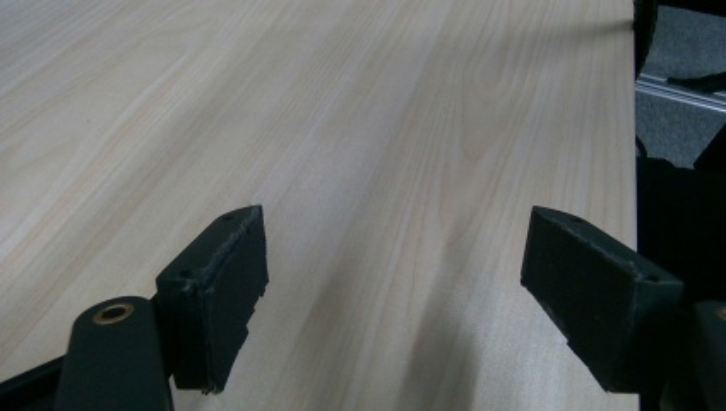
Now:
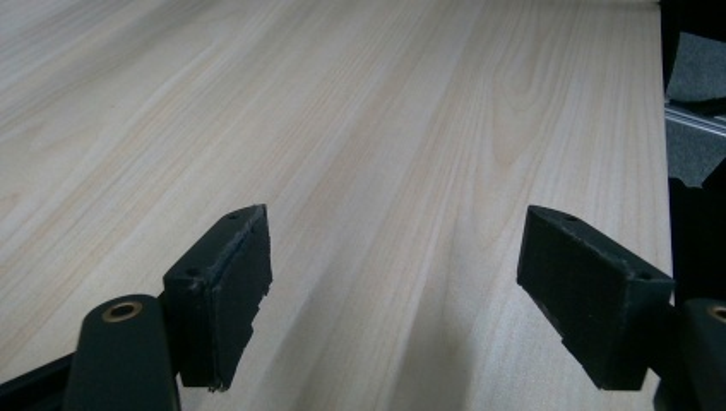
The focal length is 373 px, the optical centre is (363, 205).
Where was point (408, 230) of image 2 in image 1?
[376, 229]
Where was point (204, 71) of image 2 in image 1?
[177, 81]
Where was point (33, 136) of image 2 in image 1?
[11, 155]
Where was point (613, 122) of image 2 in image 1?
[583, 111]
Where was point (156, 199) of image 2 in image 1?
[131, 211]
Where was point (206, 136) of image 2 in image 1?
[179, 146]
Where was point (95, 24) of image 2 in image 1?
[69, 40]
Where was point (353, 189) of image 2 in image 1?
[323, 191]
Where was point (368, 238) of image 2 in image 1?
[337, 239]
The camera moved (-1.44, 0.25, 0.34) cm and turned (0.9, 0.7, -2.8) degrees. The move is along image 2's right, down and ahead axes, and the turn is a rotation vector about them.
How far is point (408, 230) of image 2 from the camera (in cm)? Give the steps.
Match in image 1: (376, 229)
Lens distortion: small
With the camera's turn undone = (376, 229) rotated by (-0.9, -0.7, 2.8) degrees = (370, 235)
Parallax in x = 370 - 408 = -38 px
Pixels from centre = 370 - 363 = 7 px
Depth = (focal length * move right - pixels from centre * move ahead) / parallax = (373 * (-1.44) - 7 * 0.34) / (-38) = (-537.12 - 2.38) / (-38) = -539.5 / (-38) = 14.2 cm
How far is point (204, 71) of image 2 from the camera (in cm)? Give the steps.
Match in image 1: (177, 81)
Lens distortion: small
With the camera's turn undone = (177, 81) rotated by (-0.9, -0.7, 2.8) degrees = (178, 78)
Parallax in x = 178 - 204 = -26 px
Pixels from centre = 178 - 363 = -185 px
Depth = (focal length * move right - pixels from centre * move ahead) / parallax = (373 * (-1.44) - (-185) * 0.34) / (-26) = (-537.12 - (-62.9)) / (-26) = -474.22 / (-26) = 18.2 cm
